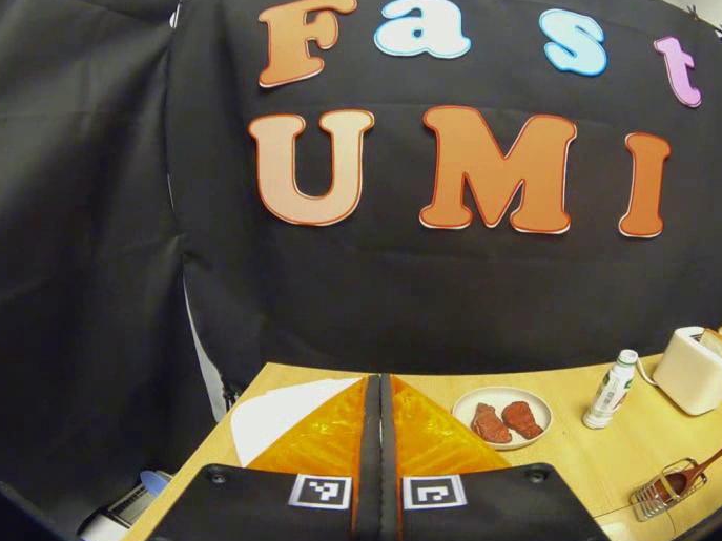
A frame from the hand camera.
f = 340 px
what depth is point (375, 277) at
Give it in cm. 76.8 centimetres
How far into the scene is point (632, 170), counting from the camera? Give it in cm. 55.8 centimetres
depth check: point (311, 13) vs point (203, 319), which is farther point (203, 319)
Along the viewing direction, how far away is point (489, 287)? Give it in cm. 71.8 centimetres
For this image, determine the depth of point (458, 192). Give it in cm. 66.8 centimetres
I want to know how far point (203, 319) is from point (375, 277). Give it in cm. 55.8 centimetres
